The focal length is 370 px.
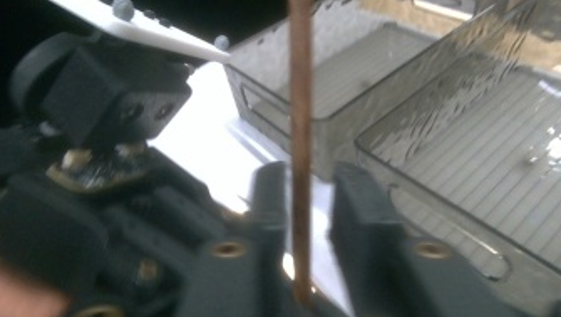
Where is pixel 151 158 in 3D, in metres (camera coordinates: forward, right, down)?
(0.154, -0.055, 0.000)

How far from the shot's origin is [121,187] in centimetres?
13.2

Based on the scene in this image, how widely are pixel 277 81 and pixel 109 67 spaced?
323 millimetres

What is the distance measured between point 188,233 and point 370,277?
8.9 cm

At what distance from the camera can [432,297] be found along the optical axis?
0.055 meters

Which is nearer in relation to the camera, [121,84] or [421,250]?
[421,250]

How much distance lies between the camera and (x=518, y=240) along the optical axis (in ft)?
0.861

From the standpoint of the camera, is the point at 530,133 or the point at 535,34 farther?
the point at 535,34

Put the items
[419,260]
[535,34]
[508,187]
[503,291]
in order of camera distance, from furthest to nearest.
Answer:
[535,34], [508,187], [503,291], [419,260]

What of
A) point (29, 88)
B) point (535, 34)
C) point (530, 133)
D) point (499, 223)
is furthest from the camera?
point (535, 34)

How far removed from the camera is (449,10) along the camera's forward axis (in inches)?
16.73

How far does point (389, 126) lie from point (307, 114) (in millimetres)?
199

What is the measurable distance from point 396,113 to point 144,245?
213 millimetres

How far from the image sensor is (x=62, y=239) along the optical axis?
10.8 cm

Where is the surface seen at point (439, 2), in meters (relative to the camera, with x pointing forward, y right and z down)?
(0.427, 0.185, -0.182)

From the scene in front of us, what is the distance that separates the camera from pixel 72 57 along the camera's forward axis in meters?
0.114

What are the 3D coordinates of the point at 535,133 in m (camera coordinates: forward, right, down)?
(0.327, 0.228, -0.022)

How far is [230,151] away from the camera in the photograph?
0.381m

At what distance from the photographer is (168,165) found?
6.27 inches

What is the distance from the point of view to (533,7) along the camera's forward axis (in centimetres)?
35.1

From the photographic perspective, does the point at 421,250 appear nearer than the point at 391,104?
Yes

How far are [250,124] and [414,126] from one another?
176 millimetres

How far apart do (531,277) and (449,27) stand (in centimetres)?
33.8
